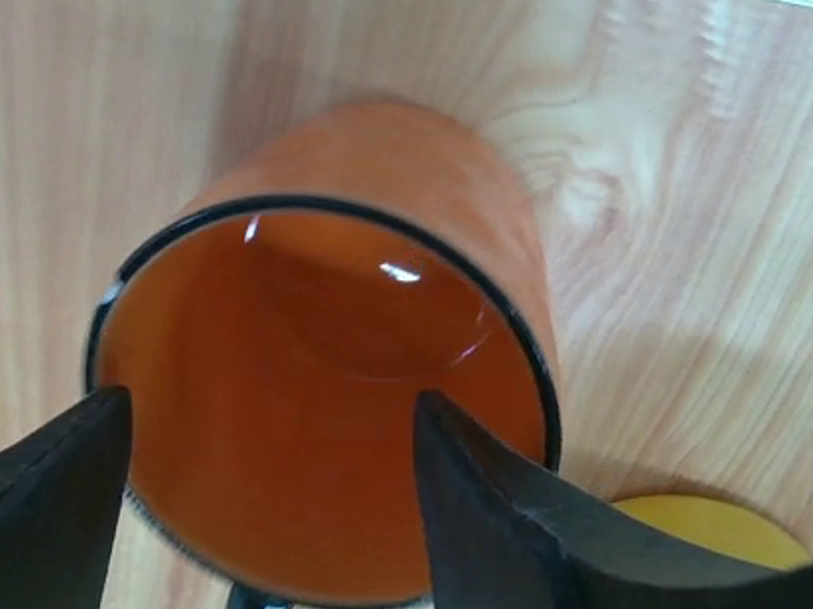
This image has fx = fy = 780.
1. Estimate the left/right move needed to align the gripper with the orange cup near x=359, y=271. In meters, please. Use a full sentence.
The off-center distance of the orange cup near x=359, y=271 from the gripper centerline is 0.021 meters right.
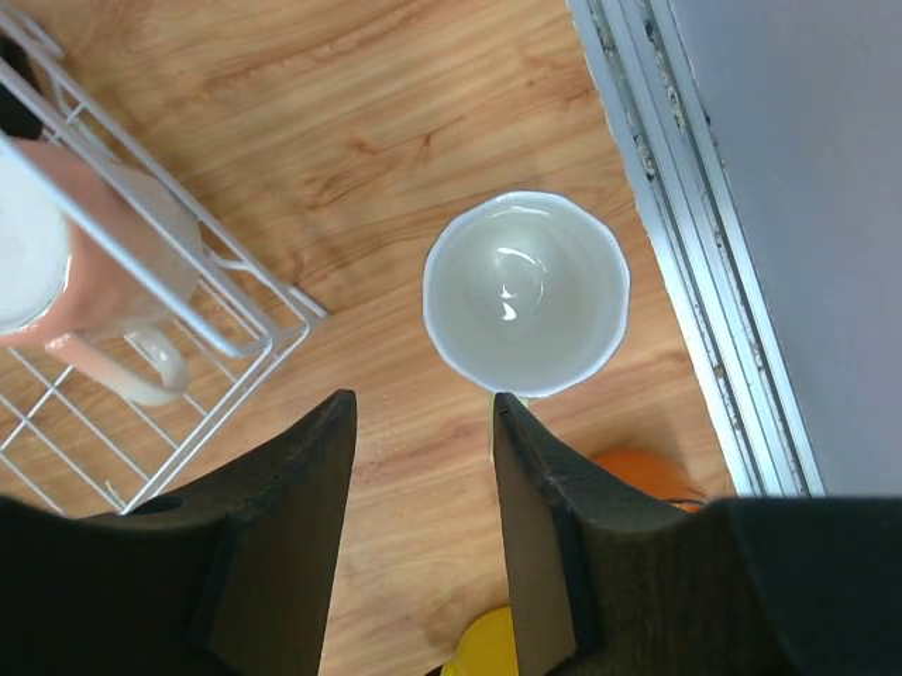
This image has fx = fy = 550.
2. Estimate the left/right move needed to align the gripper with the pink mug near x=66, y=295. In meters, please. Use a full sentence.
The off-center distance of the pink mug near x=66, y=295 from the gripper centerline is 0.140 meters left.
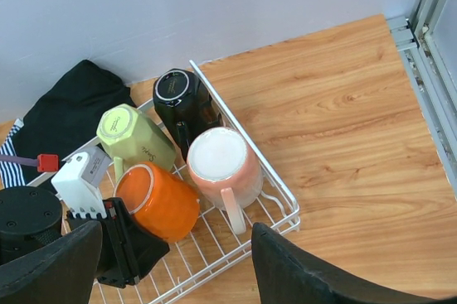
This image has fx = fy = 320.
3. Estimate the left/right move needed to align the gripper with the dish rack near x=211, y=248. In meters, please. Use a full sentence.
The off-center distance of the dish rack near x=211, y=248 from the gripper centerline is 0.039 meters right.
